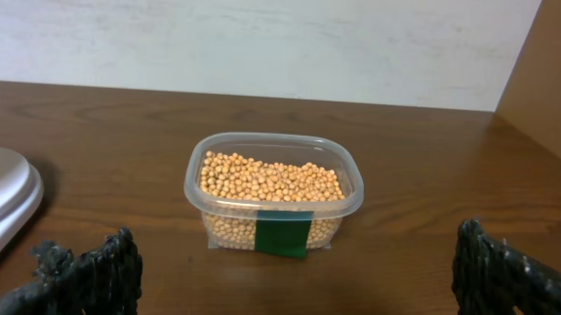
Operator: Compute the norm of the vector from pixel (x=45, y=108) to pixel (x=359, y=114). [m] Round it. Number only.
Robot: 0.53
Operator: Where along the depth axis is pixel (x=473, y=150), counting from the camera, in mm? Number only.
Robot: 522
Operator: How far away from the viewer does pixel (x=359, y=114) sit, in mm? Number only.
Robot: 596
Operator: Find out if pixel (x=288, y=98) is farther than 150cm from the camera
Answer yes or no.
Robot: no
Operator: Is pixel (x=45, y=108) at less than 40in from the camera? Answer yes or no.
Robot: yes
